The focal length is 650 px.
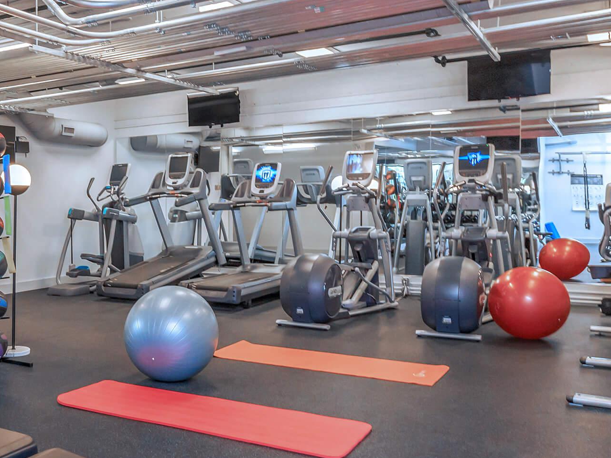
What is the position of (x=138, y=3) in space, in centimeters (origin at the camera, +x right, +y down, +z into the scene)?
(-125, -170, 469)

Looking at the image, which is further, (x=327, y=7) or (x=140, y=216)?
(x=140, y=216)

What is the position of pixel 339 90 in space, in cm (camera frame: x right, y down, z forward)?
(44, -186, 878)

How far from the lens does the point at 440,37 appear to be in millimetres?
6873

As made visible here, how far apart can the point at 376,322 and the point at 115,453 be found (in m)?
4.01

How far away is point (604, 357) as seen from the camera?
5.59 metres

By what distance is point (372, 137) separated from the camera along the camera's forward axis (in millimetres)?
9006

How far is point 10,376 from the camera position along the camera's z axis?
4.52 metres

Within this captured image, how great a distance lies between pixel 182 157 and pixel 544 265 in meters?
4.51

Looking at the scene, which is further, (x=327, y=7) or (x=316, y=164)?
(x=316, y=164)

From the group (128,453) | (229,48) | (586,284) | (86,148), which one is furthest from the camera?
(86,148)

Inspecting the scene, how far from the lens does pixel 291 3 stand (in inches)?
206

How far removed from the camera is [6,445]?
215cm

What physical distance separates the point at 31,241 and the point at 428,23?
6.24 metres

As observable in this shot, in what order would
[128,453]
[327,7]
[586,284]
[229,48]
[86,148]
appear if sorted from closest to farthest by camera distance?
[128,453], [327,7], [229,48], [586,284], [86,148]

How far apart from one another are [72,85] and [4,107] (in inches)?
38.2

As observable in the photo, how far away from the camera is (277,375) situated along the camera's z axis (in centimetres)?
478

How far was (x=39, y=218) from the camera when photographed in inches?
360

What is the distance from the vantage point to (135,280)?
8.01 metres

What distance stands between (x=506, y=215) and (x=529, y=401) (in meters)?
4.13

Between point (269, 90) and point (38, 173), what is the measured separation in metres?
3.62

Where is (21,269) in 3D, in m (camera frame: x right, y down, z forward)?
(-4.05, 0.58, 8.84)

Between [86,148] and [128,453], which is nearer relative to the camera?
[128,453]
